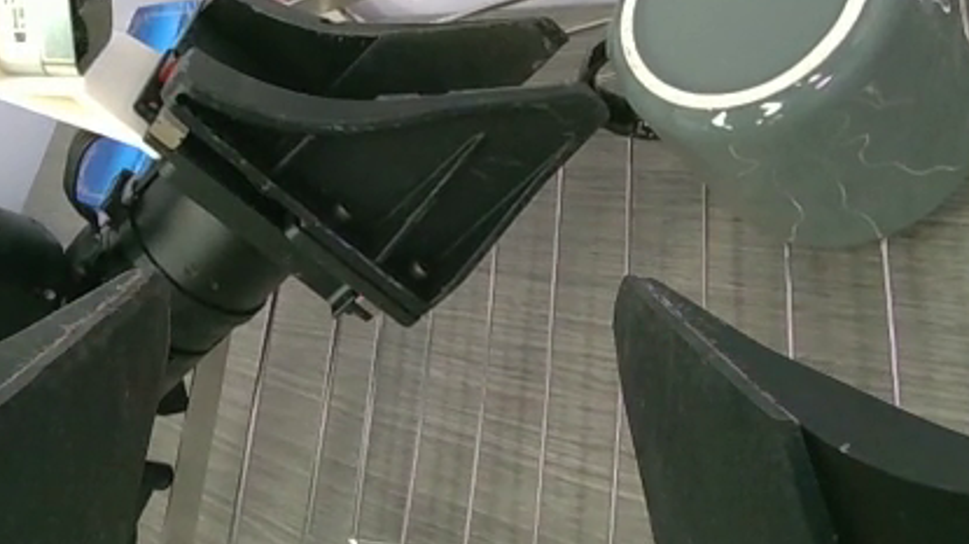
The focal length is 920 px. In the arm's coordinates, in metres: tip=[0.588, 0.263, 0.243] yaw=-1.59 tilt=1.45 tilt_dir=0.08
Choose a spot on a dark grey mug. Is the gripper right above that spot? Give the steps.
Dark grey mug: at (788, 47)
Going straight down, the gripper lands at: (804, 517)
Gap right in the picture ≈ 0.052 m
Gap up in the picture ≈ 0.091 m
Picture right, in the arm's axes = (cos(yaw), sin(yaw)) = (cos(-1.59), sin(-1.59)) = (-0.019, -1.000)
Picture up, in the arm's axes = (-sin(yaw), cos(yaw)) = (1.000, -0.019)
Move = gap right × picture right + gap up × picture up = 0.052 × (-0.019, -1.000) + 0.091 × (1.000, -0.019) = (0.090, -0.054) m
Target = tip + move = (0.588, 0.263) + (0.090, -0.054) = (0.678, 0.209) m
Length of the move = √(0.090² + (-0.054)²) = 0.105 m
Lined up (within 0.02 m)? 0.105 ≥ 0.02, so no
